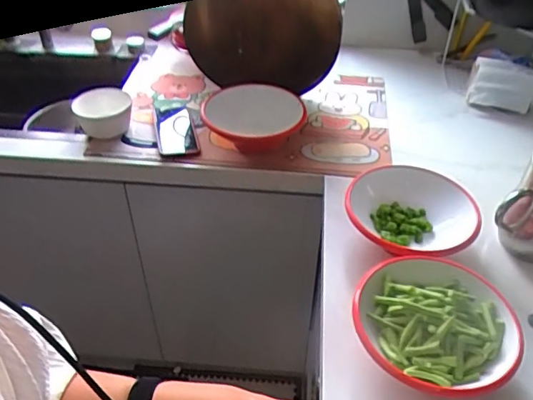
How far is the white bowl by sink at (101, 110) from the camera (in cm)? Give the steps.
Edges: (71, 110), (131, 110)
Actual size ≈ 12.6 cm
Size in the image = 131 - 71 = 60 px
Focal length ≈ 510 px
Depth = focal length · actual size / size in the image = 510 · 12.6 / 60 = 107.1 cm
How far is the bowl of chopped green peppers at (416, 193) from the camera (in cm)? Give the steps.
Edges: (345, 210), (480, 210)
Actual size ≈ 20.9 cm
Size in the image = 480 - 345 = 135 px
Depth = focal length · actual size / size in the image = 510 · 20.9 / 135 = 79.0 cm
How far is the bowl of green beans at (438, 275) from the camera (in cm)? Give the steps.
Edges: (354, 326), (521, 327)
Actual size ≈ 20.9 cm
Size in the image = √((521 - 354)² + (327 - 326)²) = 167 px
Depth = focal length · actual size / size in the image = 510 · 20.9 / 167 = 63.8 cm
